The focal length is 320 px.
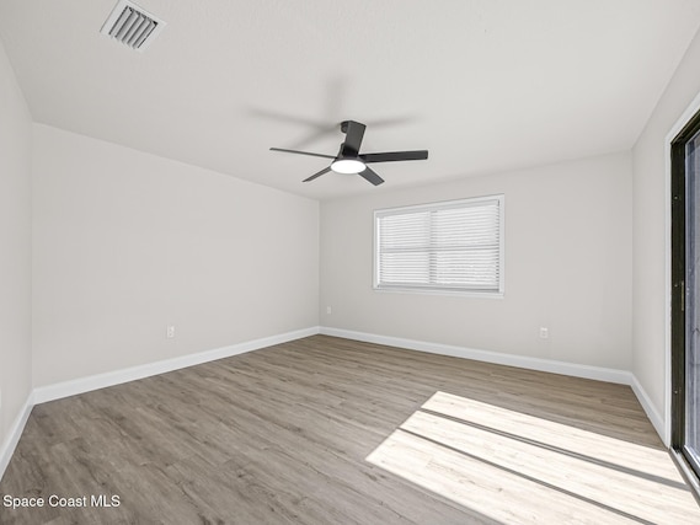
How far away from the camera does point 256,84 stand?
2.22 metres

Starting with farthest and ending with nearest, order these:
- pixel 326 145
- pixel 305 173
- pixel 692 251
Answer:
pixel 305 173, pixel 326 145, pixel 692 251

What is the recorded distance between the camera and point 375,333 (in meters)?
5.26

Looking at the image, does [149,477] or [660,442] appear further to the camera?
[660,442]

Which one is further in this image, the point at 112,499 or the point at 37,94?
the point at 37,94

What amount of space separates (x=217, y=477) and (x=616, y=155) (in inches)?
181

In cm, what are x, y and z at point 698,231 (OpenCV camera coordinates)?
(206, -18, 194)

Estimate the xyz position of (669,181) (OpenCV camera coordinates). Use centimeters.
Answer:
(215, -55, 220)

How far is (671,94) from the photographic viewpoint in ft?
7.10

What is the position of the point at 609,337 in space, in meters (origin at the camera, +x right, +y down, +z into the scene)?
(2.79, 0.81, 3.52)

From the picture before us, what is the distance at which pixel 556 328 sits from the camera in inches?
149

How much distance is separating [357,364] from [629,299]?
3039mm

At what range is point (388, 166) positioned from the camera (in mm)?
3913

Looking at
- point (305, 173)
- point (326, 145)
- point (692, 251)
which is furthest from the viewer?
point (305, 173)

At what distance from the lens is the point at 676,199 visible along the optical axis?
2152mm

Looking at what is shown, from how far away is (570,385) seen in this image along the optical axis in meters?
3.38

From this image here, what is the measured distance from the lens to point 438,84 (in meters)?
2.20

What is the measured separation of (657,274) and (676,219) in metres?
0.53

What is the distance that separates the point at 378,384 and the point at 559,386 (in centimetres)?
184

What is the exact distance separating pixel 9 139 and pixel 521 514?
12.2 ft

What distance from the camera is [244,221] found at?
463 cm

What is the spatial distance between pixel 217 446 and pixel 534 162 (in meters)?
4.21

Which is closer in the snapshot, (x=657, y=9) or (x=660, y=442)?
(x=657, y=9)
